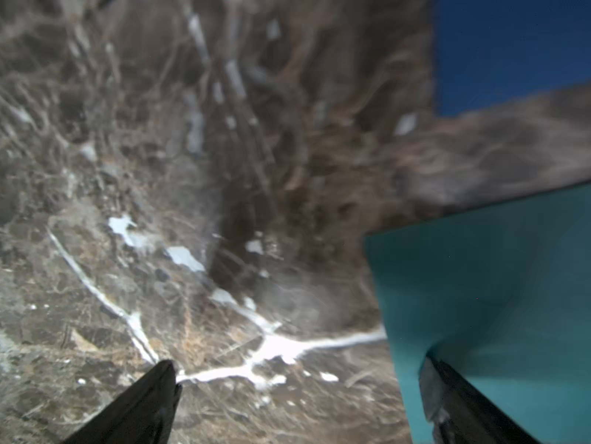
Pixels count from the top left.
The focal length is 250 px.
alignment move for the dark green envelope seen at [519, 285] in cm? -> 6.7 cm right and 3.9 cm up should do it.
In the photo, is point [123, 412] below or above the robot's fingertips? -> In the photo, point [123, 412] is below the robot's fingertips.
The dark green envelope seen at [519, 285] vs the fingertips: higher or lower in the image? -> The dark green envelope seen at [519, 285] is higher in the image.
